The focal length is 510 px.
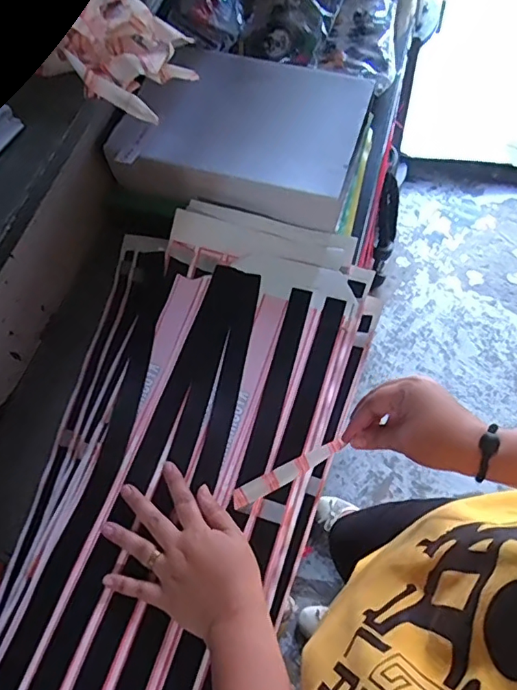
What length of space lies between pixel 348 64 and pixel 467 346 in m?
0.946

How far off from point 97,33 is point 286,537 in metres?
0.470

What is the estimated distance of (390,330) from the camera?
147.4 centimetres

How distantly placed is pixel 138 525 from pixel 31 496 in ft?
0.413

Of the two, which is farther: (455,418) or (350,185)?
(350,185)

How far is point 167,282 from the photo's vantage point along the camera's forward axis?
0.621 metres

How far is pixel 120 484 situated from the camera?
511 mm

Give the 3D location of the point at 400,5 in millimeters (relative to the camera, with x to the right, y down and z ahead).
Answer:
(218, -522, 788)

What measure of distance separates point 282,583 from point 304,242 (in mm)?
378

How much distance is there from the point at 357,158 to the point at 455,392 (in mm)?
884

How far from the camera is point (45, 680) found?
446 millimetres

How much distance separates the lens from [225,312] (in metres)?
0.595

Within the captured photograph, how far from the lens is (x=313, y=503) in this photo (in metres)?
0.527

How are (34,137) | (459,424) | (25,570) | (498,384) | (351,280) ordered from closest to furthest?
(34,137) < (459,424) < (25,570) < (351,280) < (498,384)

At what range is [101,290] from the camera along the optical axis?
0.639m

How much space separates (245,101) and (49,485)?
1.746 ft

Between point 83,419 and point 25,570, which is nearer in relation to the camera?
point 25,570

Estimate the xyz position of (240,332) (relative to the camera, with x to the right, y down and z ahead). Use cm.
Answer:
(-2.1, -1.5, 58.5)

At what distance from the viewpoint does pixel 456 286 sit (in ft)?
4.971

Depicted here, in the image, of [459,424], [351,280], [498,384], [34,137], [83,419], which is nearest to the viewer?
[34,137]

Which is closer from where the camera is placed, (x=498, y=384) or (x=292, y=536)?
(x=292, y=536)

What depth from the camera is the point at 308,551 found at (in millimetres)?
1217

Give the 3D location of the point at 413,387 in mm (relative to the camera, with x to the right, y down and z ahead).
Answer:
(131, 36, 433)
